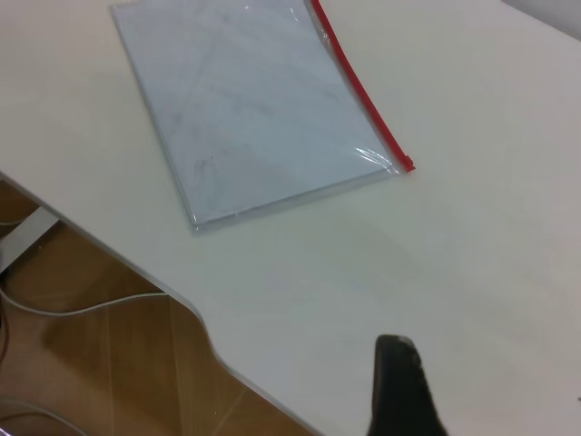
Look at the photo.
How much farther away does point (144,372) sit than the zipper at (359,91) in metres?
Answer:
0.67 meters
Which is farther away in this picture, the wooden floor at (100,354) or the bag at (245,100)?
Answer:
the wooden floor
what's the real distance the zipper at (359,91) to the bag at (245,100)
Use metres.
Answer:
0.13 meters
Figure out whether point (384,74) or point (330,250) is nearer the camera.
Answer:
point (330,250)
